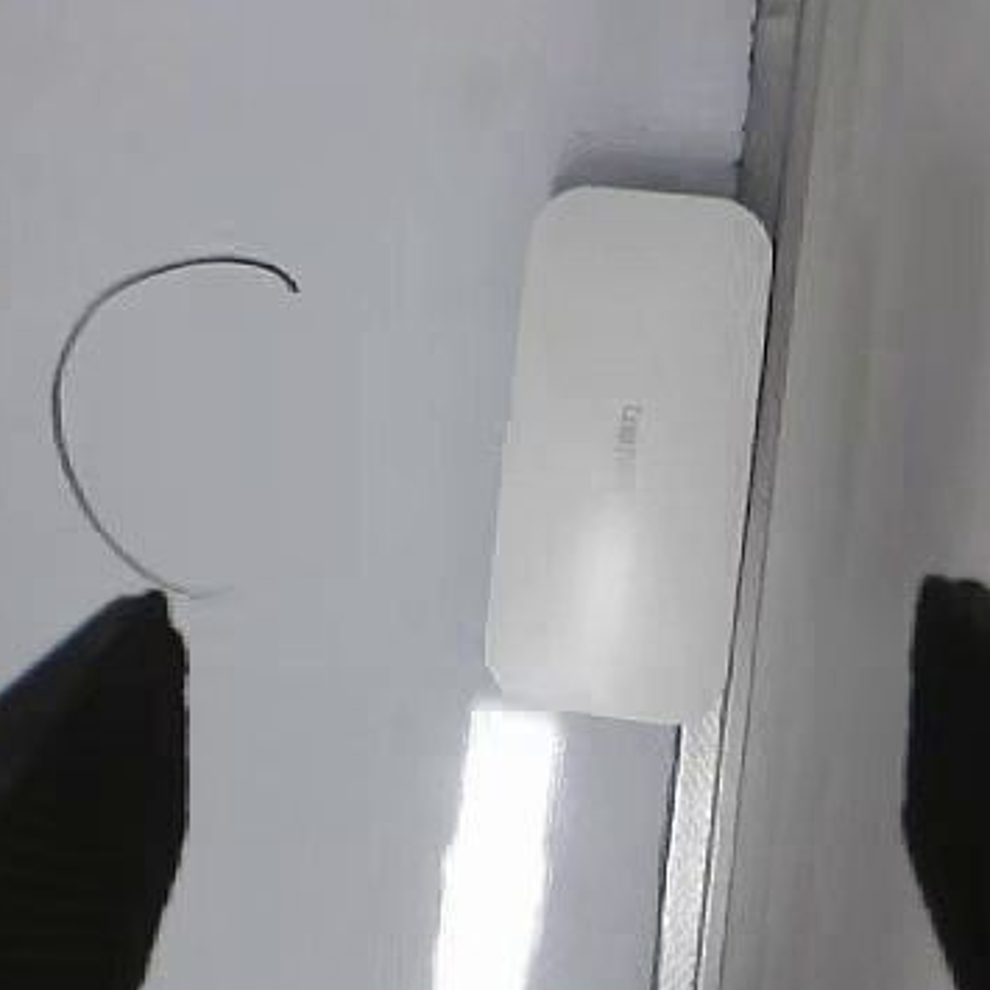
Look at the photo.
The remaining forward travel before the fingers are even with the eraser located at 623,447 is twenty-two centimetres.
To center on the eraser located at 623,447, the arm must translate right.
